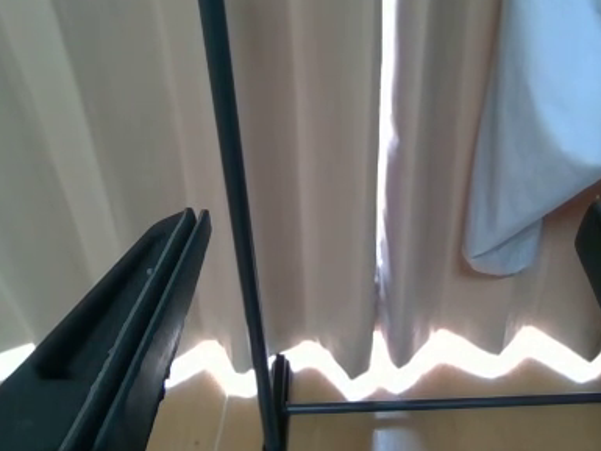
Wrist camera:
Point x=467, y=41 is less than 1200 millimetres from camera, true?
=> yes
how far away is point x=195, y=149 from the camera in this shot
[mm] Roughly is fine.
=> 712 millimetres
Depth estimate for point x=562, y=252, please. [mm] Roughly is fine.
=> 773 millimetres
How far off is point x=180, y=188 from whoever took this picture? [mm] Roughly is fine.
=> 772 millimetres
